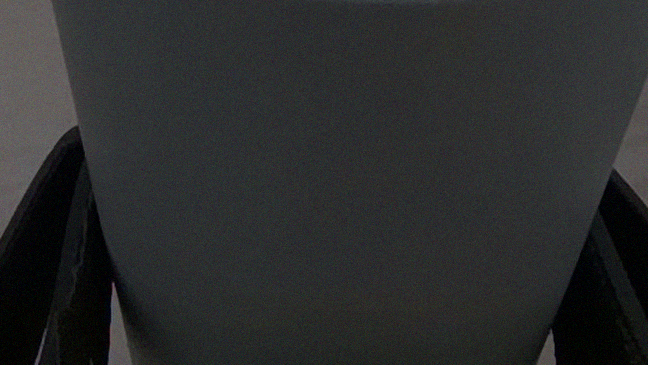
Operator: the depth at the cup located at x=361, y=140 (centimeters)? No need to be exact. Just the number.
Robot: 7
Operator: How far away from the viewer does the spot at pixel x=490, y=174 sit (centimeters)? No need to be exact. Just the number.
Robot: 8
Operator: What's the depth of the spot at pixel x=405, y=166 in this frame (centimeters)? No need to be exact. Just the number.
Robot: 8
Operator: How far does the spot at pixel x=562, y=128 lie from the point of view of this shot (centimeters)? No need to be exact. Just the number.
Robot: 8
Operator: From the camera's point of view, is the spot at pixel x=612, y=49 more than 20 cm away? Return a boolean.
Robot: false
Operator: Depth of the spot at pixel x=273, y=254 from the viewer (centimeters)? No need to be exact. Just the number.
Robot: 9
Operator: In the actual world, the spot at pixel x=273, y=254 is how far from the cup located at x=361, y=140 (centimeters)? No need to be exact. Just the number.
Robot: 2
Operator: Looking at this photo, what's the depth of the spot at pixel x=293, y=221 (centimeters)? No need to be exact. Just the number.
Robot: 8
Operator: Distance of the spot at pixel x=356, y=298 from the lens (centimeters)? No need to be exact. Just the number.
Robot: 9
